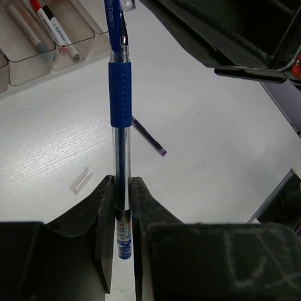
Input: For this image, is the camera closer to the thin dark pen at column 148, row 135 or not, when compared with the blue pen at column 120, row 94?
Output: No
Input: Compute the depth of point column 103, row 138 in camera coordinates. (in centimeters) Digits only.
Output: 41
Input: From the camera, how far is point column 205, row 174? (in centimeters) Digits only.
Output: 49
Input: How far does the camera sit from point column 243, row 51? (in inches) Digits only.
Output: 4
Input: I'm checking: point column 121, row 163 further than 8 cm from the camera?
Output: Yes
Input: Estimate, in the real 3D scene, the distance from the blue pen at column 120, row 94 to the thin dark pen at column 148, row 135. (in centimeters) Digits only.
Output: 35
